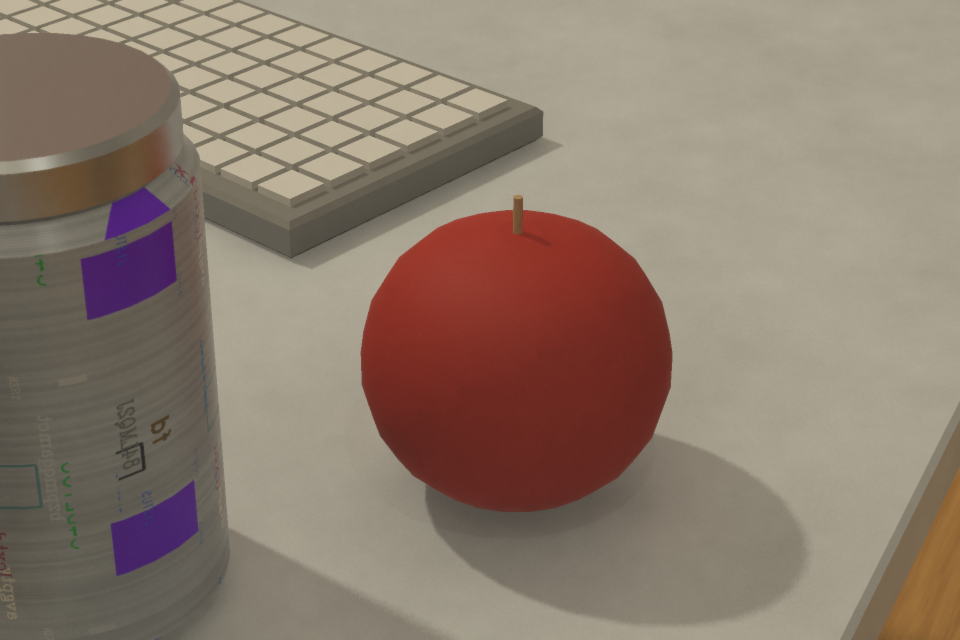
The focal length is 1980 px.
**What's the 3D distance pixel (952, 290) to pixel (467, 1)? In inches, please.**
12.0 in.

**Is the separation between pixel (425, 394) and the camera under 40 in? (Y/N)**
Y.

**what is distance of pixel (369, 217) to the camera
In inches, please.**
27.0 in.

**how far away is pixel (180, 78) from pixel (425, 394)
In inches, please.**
11.6 in.

